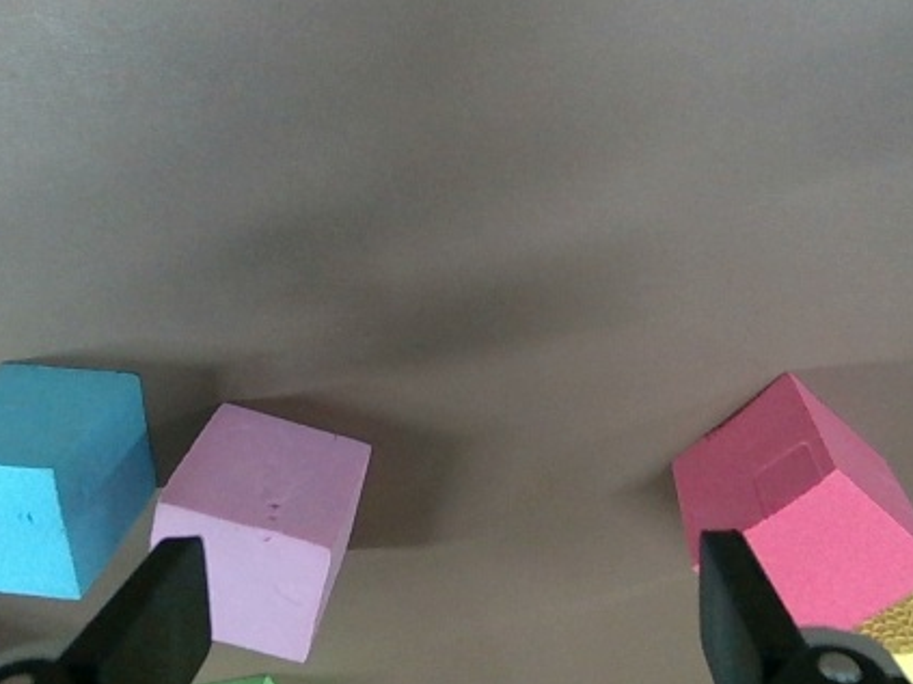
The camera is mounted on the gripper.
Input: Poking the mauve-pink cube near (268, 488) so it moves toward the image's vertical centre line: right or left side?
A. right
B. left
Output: B
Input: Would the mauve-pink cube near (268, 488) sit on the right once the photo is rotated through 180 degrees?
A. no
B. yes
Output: B
